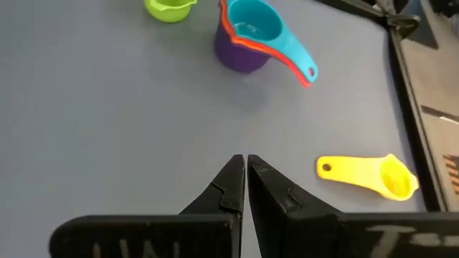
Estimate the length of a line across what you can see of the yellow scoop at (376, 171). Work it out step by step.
Real size ≈ 13.0 cm
Opposite edges: (324, 156), (418, 184)
Size in pixels = √((418 − 324)² + (184 − 156)²) = 98 px
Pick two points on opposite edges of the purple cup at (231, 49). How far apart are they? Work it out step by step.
Real size ≈ 7.0 cm
Opposite edges: (215, 38), (259, 68)
Size in pixels = √((259 − 215)² + (68 − 38)²) = 53 px
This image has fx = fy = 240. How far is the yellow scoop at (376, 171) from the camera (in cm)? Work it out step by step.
Depth = focal length × real size / size in pixels = 240 × 13.0 / 98 = 31.8 cm
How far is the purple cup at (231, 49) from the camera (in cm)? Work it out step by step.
Depth = focal length × real size / size in pixels = 240 × 7.0 / 53 = 31.7 cm
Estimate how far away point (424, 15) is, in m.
2.412
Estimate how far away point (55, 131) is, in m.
0.222
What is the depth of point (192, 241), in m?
0.036
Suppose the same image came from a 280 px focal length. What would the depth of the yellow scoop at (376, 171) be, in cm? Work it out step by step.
Depth = focal length × real size / size in pixels = 280 × 13.0 / 98 = 37.1 cm
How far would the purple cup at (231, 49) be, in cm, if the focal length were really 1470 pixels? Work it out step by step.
Depth = focal length × real size / size in pixels = 1470 × 7.0 / 53 = 194.2 cm
